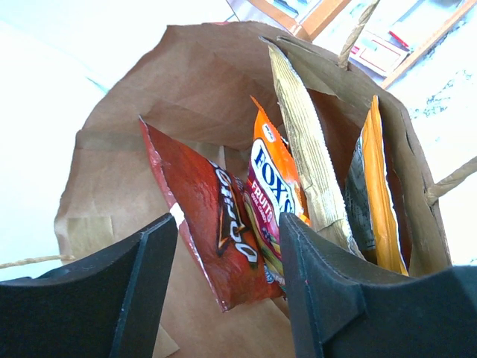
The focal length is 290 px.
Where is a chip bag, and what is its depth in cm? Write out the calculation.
Location: (204, 194)
Edge pixels: (183, 144), (252, 301)
Size in pixels = √((252 − 183)² + (301 − 144)²) = 171 px
True size ≈ 15.6 cm
Depth = focal length × true size / size in pixels = 290 × 15.6 / 171 = 26.5 cm
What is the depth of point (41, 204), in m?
0.37
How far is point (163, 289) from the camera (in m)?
0.13
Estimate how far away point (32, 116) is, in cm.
41.8
